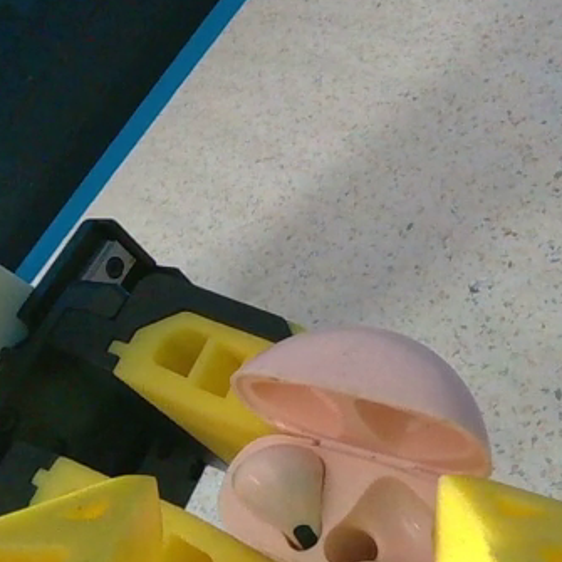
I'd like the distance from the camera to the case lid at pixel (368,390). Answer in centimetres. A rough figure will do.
About 10cm.

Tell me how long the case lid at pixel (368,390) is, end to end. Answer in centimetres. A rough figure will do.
About 4cm.

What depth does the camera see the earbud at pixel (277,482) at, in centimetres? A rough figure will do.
About 11cm.

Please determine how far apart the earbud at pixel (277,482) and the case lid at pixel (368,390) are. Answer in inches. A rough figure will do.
About 1in.

